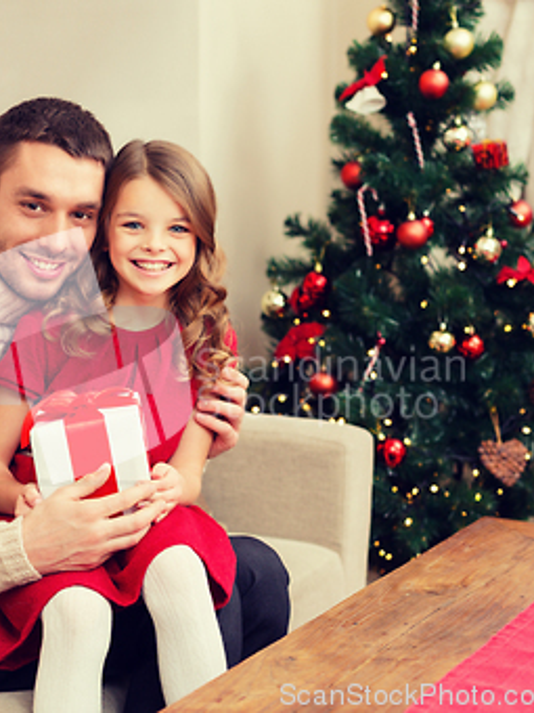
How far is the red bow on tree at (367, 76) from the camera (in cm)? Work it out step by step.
Edge pixels: (339, 100), (386, 57)
Actual span ≈ 16.1 cm
Span in pixels = √((386 - 339)² + (100 - 57)²) = 64 px
Focal length ≈ 890 px
Depth = focal length · actual span / span in pixels = 890 · 16.1 / 64 = 223.9 cm
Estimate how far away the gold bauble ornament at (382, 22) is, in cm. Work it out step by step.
Edge pixels: (381, 5), (380, 35)
Actual span ≈ 7.6 cm
Span in pixels = √((381 - 380)² + (35 - 5)²) = 30 px
Depth = focal length · actual span / span in pixels = 890 · 7.6 / 30 = 225.5 cm
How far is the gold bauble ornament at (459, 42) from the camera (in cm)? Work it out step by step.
Edge pixels: (459, 27), (459, 59)
Actual span ≈ 7.7 cm
Span in pixels = 59 - 27 = 32 px
Depth = focal length · actual span / span in pixels = 890 · 7.7 / 32 = 214.2 cm
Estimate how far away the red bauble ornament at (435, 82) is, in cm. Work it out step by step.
Edge pixels: (435, 66), (435, 99)
Actual span ≈ 8.0 cm
Span in pixels = 99 - 66 = 33 px
Depth = focal length · actual span / span in pixels = 890 · 8.0 / 33 = 215.8 cm
